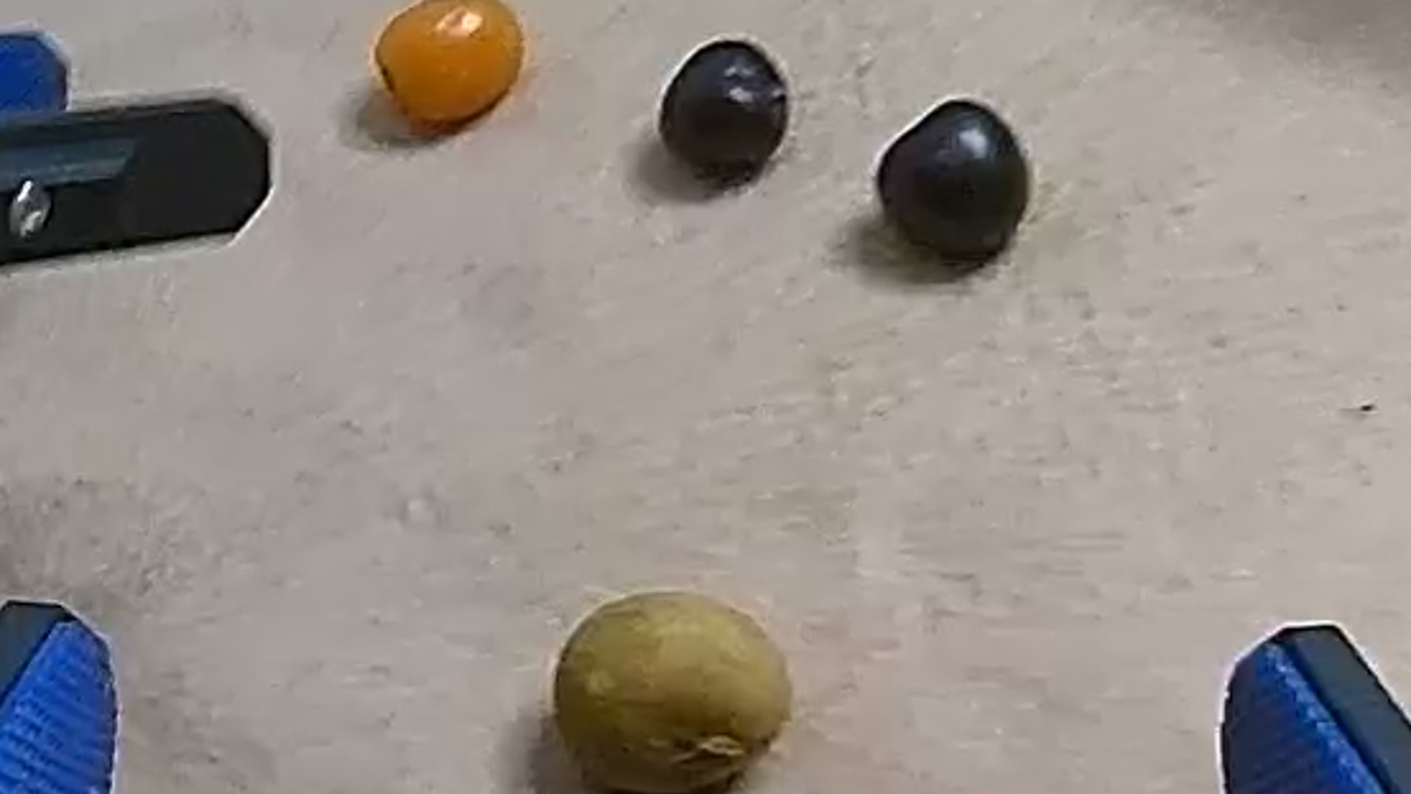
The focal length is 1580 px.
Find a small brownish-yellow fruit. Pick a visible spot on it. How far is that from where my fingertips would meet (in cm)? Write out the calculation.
Where the fingertips would meet: pixel (666, 644), depth ≈ 12.9 cm
Small brownish-yellow fruit: pixel (677, 690), depth ≈ 18.8 cm
Forward = object depth - fingertip depth = 18.8 - 12.9 = 5.9 cm
Right of the fingertips ≈ 0.2 cm
Down from the fingertips ≈ 2.3 cm
Distance = √(forward² + right² + down²) = √(5.9² + 0.2² + 2.3²) = 6.3 cm
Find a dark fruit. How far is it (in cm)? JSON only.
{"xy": [947, 182], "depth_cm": 24.9}
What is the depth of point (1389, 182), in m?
0.249
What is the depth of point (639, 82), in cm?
30.2
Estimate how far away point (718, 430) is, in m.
0.241
